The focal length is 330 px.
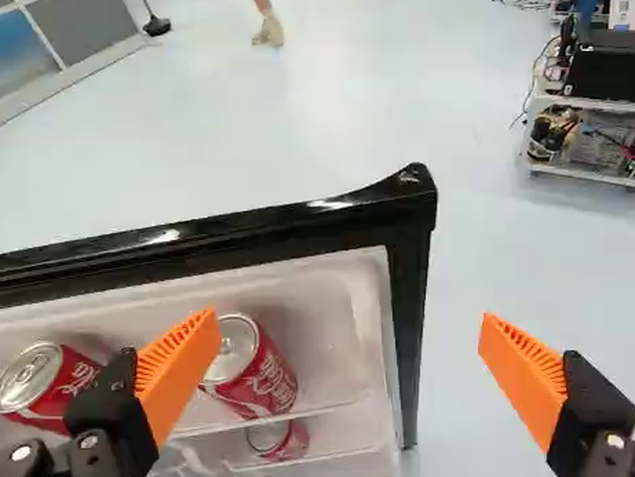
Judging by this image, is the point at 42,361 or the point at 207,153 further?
the point at 207,153

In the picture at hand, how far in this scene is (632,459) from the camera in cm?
8.8

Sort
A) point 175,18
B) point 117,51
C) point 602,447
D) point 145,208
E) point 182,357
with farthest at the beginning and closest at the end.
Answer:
point 175,18, point 117,51, point 145,208, point 182,357, point 602,447

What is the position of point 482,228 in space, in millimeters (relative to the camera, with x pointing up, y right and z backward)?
(37, 608, -1153)

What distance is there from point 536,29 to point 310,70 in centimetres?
163.9

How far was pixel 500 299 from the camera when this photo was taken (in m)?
0.948

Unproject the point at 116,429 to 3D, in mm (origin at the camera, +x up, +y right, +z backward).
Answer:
(-62, -65, -112)

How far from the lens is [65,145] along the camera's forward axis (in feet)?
7.843

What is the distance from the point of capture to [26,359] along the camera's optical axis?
0.279 metres

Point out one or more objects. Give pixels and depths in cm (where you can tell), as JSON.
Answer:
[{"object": "wheeled cart", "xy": [624, 108], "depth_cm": 91.4}, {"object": "red can", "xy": [261, 378]}]

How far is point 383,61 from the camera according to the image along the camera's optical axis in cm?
230.9

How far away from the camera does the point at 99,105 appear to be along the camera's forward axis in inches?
108.81

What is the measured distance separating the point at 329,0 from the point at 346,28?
993mm

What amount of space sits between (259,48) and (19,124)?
2.001 meters

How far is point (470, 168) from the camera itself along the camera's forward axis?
4.529 ft

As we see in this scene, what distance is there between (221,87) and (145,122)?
0.576 metres

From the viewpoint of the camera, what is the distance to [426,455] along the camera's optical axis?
0.726 meters

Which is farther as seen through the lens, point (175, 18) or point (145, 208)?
point (175, 18)
